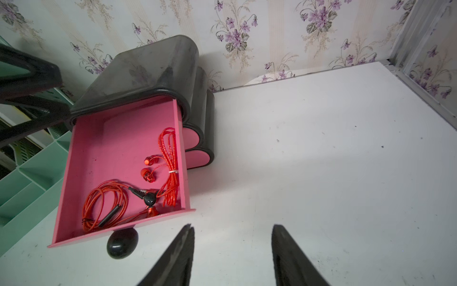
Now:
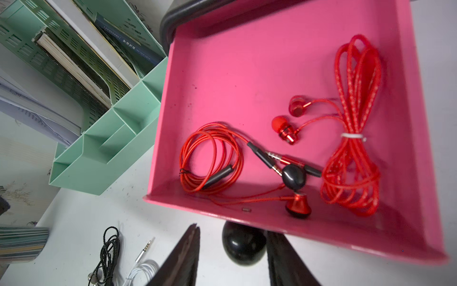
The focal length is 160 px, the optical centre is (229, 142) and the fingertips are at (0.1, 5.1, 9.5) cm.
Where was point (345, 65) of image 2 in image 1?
[166, 140]
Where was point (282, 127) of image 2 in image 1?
[144, 173]
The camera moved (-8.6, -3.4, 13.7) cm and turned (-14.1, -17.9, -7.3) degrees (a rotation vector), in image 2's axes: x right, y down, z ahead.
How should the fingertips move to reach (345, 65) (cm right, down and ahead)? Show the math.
In image 1: (166, 140)
Lens distortion: small
Without the rotation = (166, 140) rotated by (14.1, 17.9, 7.3) degrees = (221, 96)
Disparity in x = 221 - 345 = -124 px
Pixels from centre = 221 - 229 = -8 px
Depth = (focal length × move right - pixels from centre × move ahead) / disparity = (160 × (-8.6) - (-8) × 13.7) / (-124) = (-1376 - (-109.6)) / (-124) = -1266.4 / (-124) = 10.2 cm
Right of the camera ≈ 7.4 cm
Down from the camera ≈ -4.6 cm
Offset = (right, down, depth) - fingertips = (7.4, -4.6, 10.2) - (0.1, 5.1, 9.5) = (7.3, -9.7, 0.7) cm
Between the fingers? no
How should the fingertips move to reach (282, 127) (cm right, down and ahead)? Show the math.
In image 1: (144, 173)
Lens distortion: small
Without the rotation = (144, 173) rotated by (14.1, 17.9, 7.3) degrees = (201, 125)
Disparity in x = 201 - 282 = -81 px
Pixels from centre = 201 - 229 = -28 px
Depth = (focal length × move right - pixels from centre × move ahead) / disparity = (160 × (-8.6) - (-28) × 13.7) / (-81) = (-1376 - (-383.6)) / (-81) = -992.4 / (-81) = 12.3 cm
Right of the camera ≈ 4.0 cm
Down from the camera ≈ -1.0 cm
Offset = (right, down, depth) - fingertips = (4.0, -1.0, 12.3) - (0.1, 5.1, 9.5) = (3.9, -6.1, 2.8) cm
Between the fingers? no
